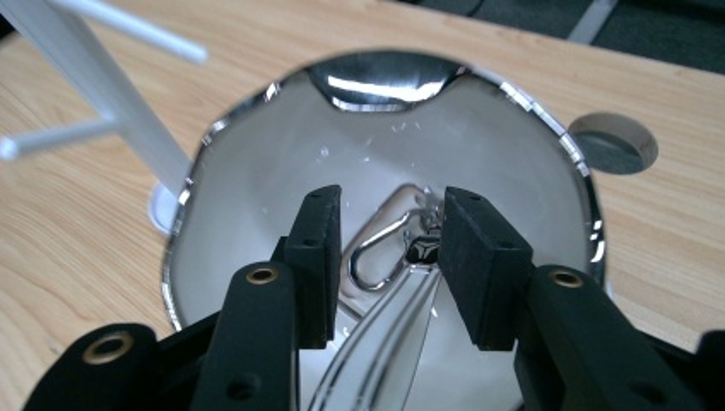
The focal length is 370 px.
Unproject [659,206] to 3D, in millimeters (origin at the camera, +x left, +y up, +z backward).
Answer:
(-161, -1, -199)

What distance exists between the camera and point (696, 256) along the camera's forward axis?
0.602 feet

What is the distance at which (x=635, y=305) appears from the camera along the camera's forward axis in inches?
6.90

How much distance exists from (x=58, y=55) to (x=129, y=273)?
130mm

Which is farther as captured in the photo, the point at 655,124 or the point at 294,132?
the point at 655,124

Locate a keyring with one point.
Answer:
(377, 252)

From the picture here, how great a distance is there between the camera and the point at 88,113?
30.3 centimetres

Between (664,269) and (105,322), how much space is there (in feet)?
0.964

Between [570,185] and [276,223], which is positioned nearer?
[570,185]

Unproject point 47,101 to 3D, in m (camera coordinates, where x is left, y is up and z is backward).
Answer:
(0.272, 0.089, -0.318)

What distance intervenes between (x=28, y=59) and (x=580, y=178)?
48.0 cm

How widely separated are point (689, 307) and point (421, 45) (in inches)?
9.32

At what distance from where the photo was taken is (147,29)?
0.433 ft

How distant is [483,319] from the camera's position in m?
0.075

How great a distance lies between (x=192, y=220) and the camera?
0.126 meters

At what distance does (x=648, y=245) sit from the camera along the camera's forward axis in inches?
7.44

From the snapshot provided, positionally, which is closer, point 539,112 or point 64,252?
point 539,112

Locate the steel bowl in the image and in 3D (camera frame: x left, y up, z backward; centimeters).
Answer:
[257,187], at (4.3, 0.7, -15.3)

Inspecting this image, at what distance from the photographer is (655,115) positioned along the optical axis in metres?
0.231
